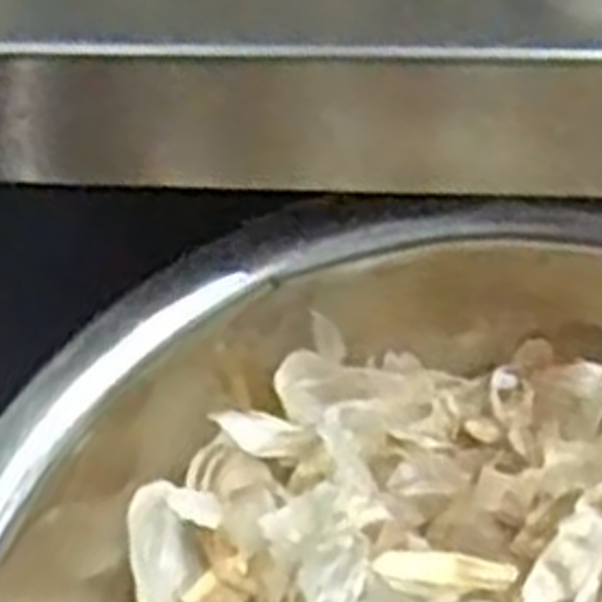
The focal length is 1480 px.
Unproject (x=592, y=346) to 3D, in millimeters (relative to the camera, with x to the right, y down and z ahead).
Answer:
(90, 14, 465)

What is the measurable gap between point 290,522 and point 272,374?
5.3 cm

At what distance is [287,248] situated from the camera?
43.2 cm

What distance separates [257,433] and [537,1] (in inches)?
6.31

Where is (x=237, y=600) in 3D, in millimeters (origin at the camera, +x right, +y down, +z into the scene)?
(-19, 92, 449)

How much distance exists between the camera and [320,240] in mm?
432

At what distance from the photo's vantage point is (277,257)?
0.431 meters

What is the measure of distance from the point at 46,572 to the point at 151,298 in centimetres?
8.8

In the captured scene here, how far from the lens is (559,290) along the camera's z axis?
0.489 meters

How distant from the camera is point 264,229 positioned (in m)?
0.431

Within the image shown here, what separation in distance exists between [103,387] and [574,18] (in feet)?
0.567

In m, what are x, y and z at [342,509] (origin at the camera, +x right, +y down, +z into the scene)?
(0.012, 0.059, 0.417)

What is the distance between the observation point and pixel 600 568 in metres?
0.432

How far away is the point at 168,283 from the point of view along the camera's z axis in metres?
0.426

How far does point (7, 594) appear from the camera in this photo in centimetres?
42.4

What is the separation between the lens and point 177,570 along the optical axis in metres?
0.455
